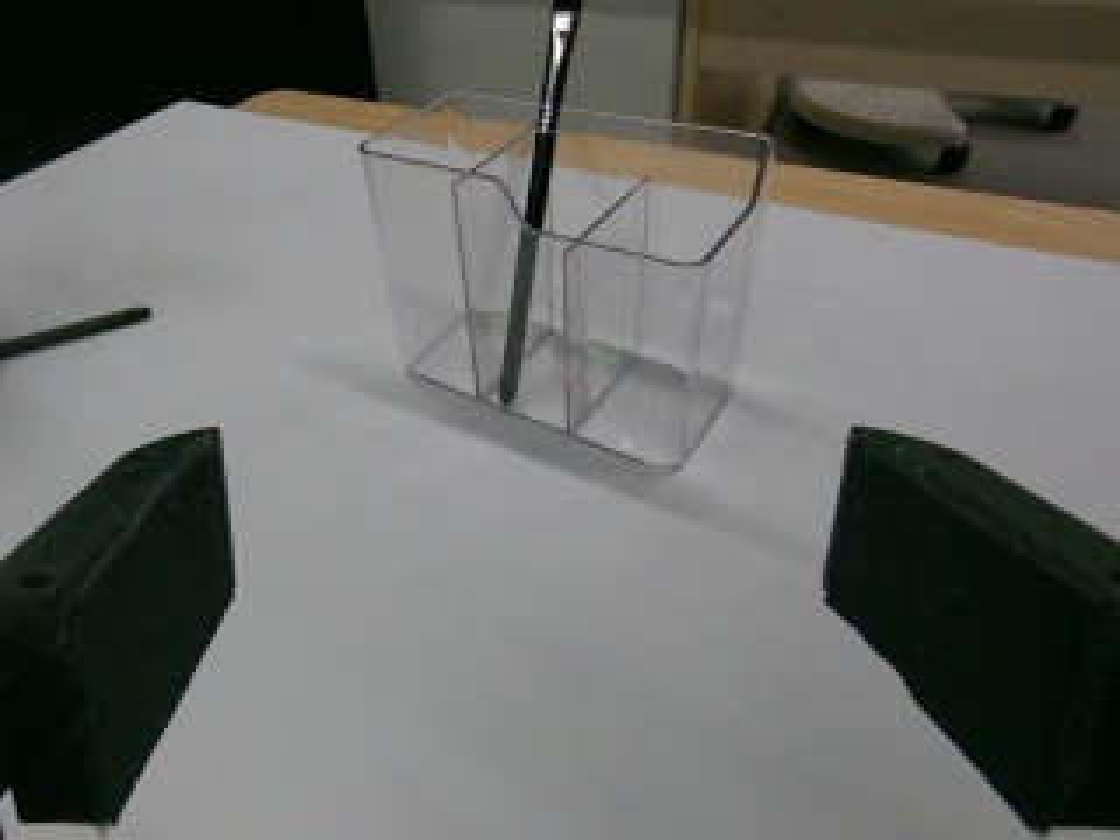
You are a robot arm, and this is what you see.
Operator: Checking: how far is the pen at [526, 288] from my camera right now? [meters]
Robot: 0.253 m
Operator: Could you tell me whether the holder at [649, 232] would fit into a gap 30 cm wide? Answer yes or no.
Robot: yes
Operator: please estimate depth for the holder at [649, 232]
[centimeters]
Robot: 28.0 cm
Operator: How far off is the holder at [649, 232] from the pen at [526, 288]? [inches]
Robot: 2.4 in
